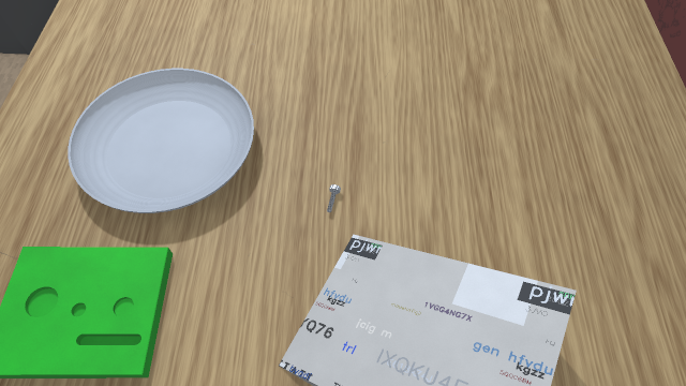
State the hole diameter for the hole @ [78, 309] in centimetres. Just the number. 1
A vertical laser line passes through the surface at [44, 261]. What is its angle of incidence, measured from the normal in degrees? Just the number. 0
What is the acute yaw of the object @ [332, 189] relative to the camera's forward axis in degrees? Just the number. 10
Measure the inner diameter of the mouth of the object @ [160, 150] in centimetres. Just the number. 15
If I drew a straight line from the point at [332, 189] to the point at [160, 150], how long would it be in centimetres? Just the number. 16
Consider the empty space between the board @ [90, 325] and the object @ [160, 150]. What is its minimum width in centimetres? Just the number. 3
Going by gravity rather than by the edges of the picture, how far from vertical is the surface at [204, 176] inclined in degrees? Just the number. 88
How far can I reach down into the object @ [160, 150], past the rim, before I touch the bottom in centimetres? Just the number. 2
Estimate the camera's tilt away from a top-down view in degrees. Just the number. 31
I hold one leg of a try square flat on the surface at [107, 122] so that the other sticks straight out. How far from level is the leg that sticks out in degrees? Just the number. 60
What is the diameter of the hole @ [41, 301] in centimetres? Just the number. 2
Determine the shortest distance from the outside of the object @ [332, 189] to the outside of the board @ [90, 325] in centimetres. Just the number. 13
